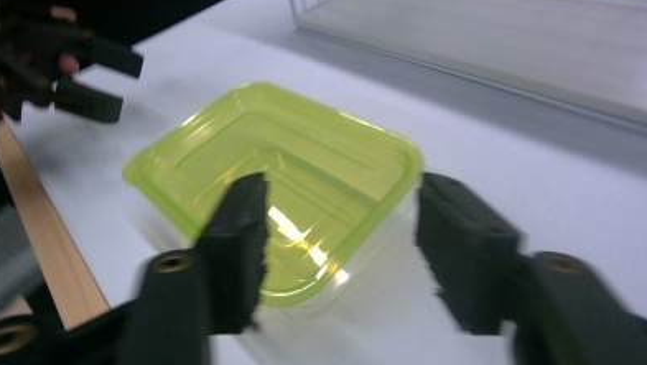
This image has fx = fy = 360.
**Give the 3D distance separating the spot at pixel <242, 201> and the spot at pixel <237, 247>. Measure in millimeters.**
16 mm

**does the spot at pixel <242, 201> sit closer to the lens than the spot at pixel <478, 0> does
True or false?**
true

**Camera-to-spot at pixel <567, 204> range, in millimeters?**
208 mm

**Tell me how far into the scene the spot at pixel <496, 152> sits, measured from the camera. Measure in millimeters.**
242 mm

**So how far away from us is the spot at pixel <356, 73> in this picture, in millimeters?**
330 mm

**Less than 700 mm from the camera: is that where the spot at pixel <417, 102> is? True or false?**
true

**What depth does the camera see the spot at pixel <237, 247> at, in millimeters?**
71 mm

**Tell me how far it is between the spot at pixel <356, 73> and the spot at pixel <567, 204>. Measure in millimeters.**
199 mm

